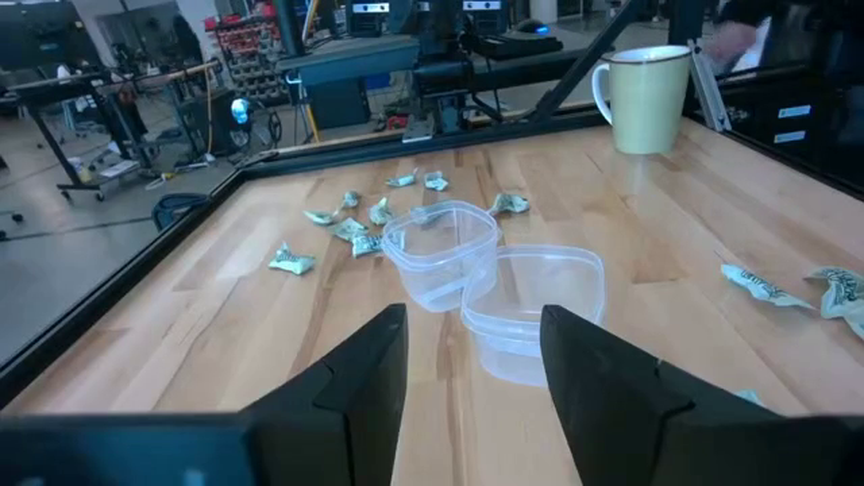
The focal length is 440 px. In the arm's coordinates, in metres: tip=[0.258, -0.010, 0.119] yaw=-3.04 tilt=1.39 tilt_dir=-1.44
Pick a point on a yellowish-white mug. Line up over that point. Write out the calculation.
Yellowish-white mug: pixel (645, 99)
Where the gripper would land: below the image
Offset right in the image ≈ 0.194 m
Offset up in the image ≈ 0.364 m
Image right, in the arm's axes = (cos(yaw), sin(yaw)) = (cos(-3.04), sin(-3.04)) = (-0.995, -0.101)
Image up, in the arm's axes = (-sin(yaw), cos(yaw)) = (0.101, -0.995)
Move = offset right * image right + offset up * image up = 0.194 * (-0.995, -0.101) + 0.364 * (0.101, -0.995) = (-0.156, -0.382) m
Target = tip + move = (0.258, -0.010) + (-0.156, -0.382) = (0.102, -0.392) m
Length of the move = sqrt((-0.156)^2 + (-0.382)^2) = 0.413 m
Lined up already (within 0.02 m)? 0.413 >= 0.02, so no
